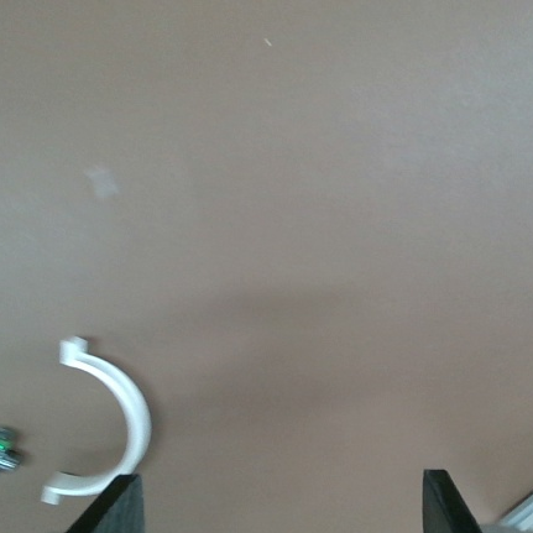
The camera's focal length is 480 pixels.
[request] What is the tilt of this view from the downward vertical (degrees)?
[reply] 11
